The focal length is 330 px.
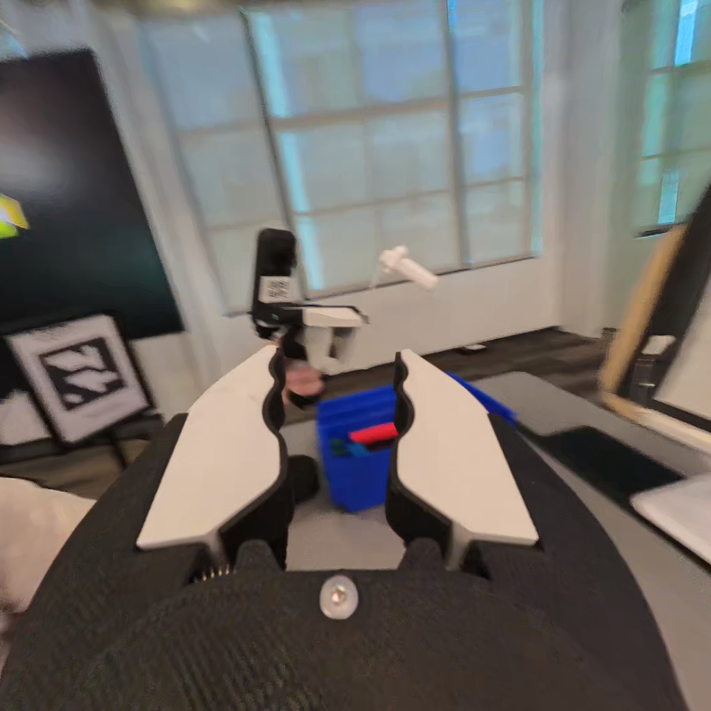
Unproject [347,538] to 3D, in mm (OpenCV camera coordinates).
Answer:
(-14, 255, 448)

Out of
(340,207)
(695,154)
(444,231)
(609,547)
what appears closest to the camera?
(609,547)

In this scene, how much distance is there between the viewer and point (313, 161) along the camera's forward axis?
2713 mm

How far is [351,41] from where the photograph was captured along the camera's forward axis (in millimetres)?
2563

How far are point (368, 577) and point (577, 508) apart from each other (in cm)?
4.6

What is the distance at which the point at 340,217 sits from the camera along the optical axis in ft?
9.381

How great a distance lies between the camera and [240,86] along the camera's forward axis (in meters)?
2.485

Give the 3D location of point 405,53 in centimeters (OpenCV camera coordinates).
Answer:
(37.4, -231.8, 265.9)

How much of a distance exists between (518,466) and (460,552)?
2.5 centimetres

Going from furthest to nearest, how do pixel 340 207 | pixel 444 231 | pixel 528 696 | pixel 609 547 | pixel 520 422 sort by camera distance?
pixel 444 231 > pixel 340 207 > pixel 520 422 > pixel 609 547 > pixel 528 696

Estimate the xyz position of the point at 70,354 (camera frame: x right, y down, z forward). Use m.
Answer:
(-0.677, 0.000, 0.755)

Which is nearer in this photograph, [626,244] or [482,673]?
[482,673]

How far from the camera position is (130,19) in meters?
2.205

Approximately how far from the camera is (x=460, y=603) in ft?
0.160

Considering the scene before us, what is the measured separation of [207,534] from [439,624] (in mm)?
43

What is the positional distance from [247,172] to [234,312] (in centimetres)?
111.2

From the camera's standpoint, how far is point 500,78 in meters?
2.851

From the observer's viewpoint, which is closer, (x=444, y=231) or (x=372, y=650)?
(x=372, y=650)

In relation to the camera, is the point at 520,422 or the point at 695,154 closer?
the point at 520,422

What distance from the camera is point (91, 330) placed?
2.602 ft

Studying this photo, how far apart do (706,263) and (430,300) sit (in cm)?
280.5

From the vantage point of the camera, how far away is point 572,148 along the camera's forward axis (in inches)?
115.13

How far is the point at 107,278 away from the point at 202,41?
2.206 m
